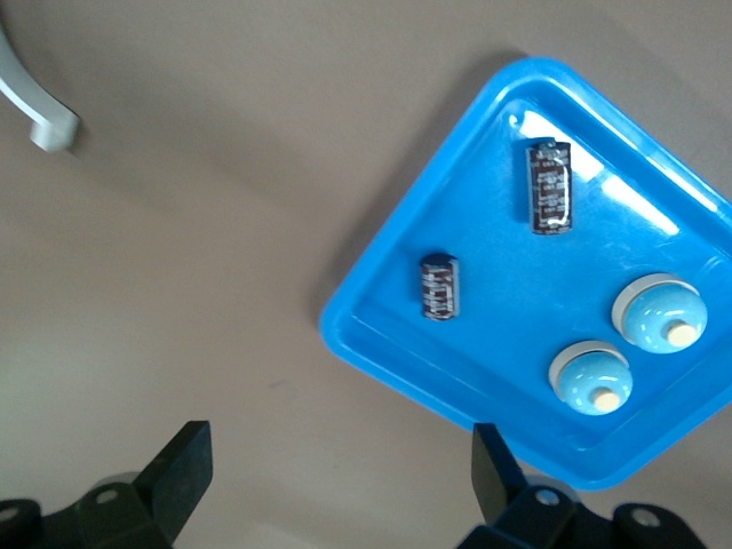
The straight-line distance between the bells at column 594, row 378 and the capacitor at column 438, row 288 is 0.154 m.
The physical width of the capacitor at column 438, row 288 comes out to 0.028 m.
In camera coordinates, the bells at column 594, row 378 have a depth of 0.361 m.
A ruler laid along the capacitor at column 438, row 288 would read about 0.052 m.
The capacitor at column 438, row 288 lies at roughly 0.335 m from the camera.
